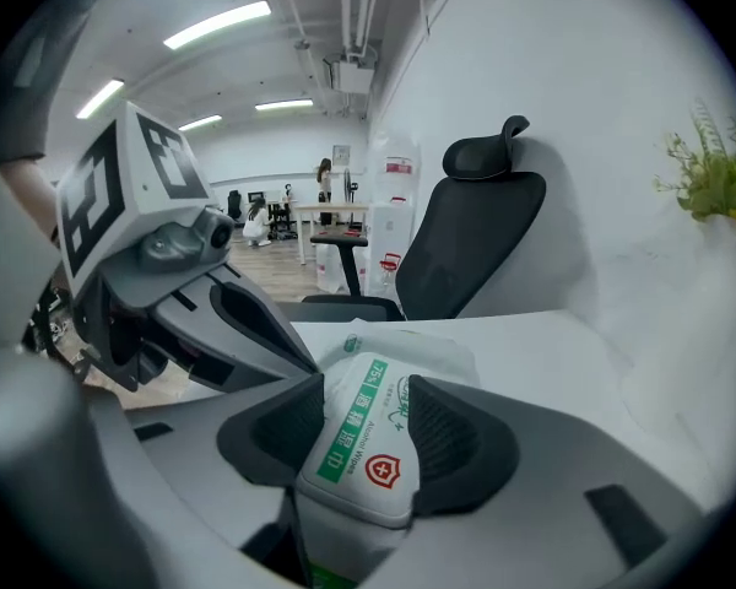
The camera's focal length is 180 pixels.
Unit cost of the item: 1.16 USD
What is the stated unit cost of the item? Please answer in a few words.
1.16 USD
Distance, the surface at <440, 228> to the pack near <363, 453>?
0.634 m.
Could you figure out which of the surface at <470, 296> and the pack near <363, 453> is farther away?
The surface at <470, 296>.
Which is nearest the camera out of the surface at <363, 157> and the surface at <409, 255>?
The surface at <409, 255>.
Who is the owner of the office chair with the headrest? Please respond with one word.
Unknown
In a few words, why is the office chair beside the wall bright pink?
It is black, not pink.
What's the range from the camera to the surface at <440, 228>?
0.580 m.
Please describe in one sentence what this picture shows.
A gripper is positioned around a white and green pack of alcohol wipes on a white table, with a black office chair, a plant and people in a large room beyond.
